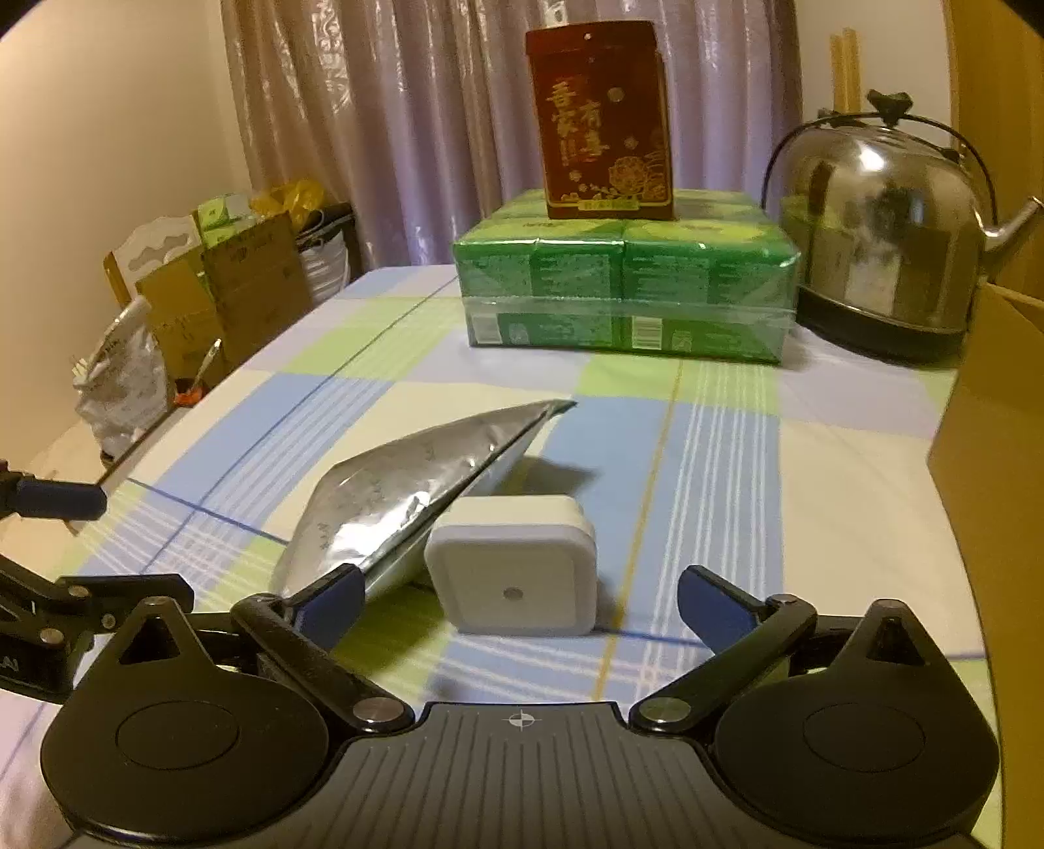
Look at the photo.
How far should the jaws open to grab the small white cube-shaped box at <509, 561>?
Approx. 6.2 centimetres

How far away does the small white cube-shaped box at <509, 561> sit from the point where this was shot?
Approx. 17.1 centimetres

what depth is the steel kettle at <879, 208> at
Approx. 28.4 centimetres

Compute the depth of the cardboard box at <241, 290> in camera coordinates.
Approx. 94.9 centimetres

